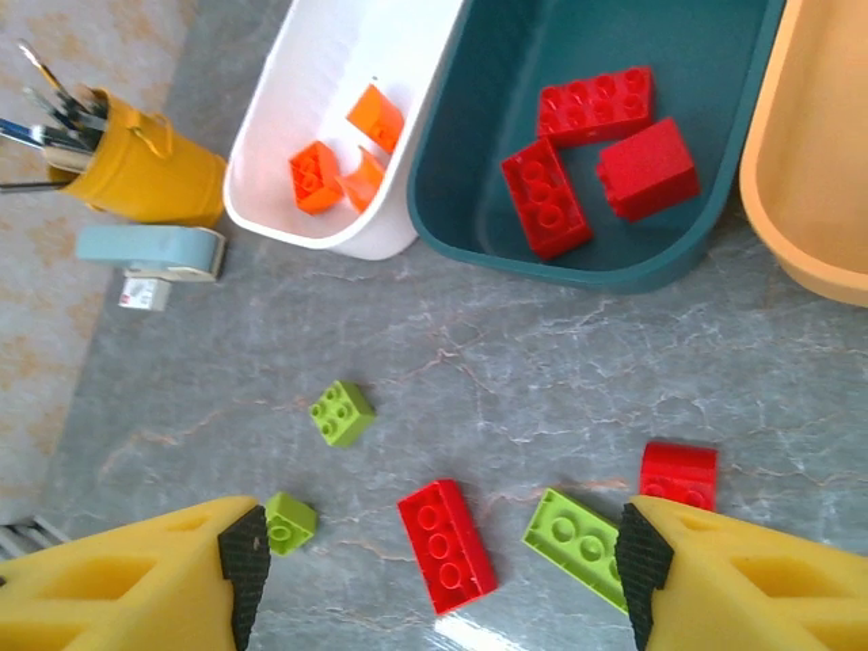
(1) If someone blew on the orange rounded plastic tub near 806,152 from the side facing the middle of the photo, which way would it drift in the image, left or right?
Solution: Right.
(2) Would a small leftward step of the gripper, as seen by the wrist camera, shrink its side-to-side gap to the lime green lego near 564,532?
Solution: No.
